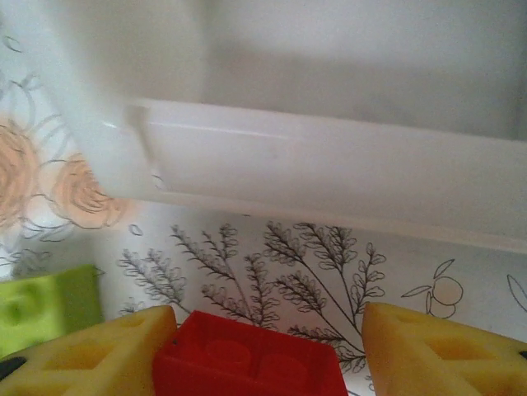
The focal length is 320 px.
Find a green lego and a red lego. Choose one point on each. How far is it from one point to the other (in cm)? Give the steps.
Green lego: pixel (49, 305), depth ≈ 9.0 cm
Red lego: pixel (247, 363), depth ≈ 8.1 cm
Difference across the image ≈ 5.8 cm
Depth difference = 9.0 − 8.1 = 0.9 cm
Distance = √(difference across the image² + depth difference²) = √(5.8² + 0.9²) = 5.9 cm
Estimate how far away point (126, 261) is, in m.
0.109
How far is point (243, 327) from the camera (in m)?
0.090
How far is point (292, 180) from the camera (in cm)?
6.6
